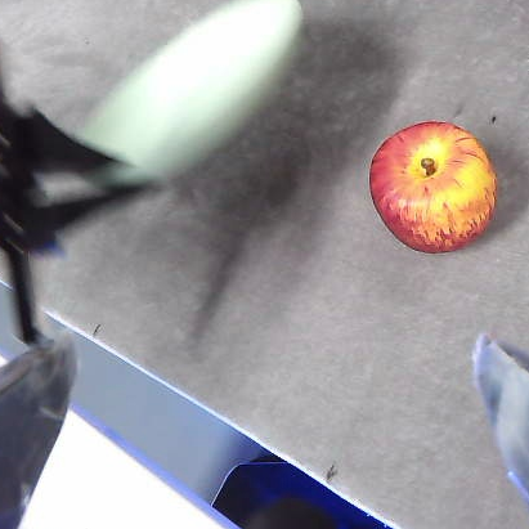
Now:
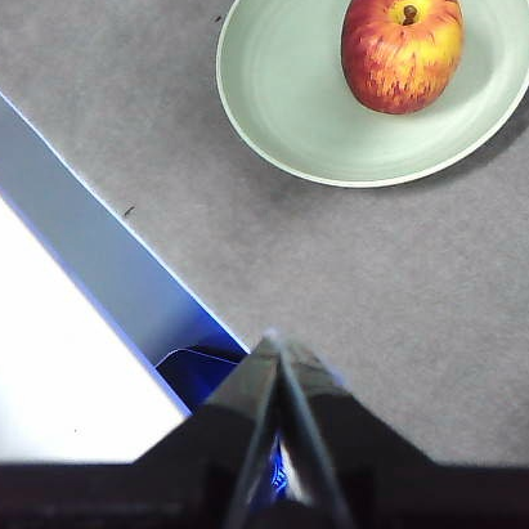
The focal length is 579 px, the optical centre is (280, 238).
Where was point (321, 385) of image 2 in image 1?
on the gripper
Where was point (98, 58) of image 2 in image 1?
hidden
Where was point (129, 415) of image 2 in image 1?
[128, 501]
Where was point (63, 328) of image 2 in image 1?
[63, 445]
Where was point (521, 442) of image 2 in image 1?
[450, 412]
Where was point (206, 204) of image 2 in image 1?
[155, 302]
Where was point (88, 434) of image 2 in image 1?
out of view
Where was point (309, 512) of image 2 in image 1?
on the gripper
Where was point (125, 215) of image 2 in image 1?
[95, 335]
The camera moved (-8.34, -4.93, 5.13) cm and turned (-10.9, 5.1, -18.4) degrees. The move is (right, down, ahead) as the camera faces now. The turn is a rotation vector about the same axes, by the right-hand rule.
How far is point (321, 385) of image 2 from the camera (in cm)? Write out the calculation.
Match in image 1: it moves with the camera, so can't triangulate
Depth by eye ≈ 10.5 cm
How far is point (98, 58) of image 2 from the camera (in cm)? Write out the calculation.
Match in image 1: hidden, so can't triangulate
Depth by eye ≈ 43.9 cm
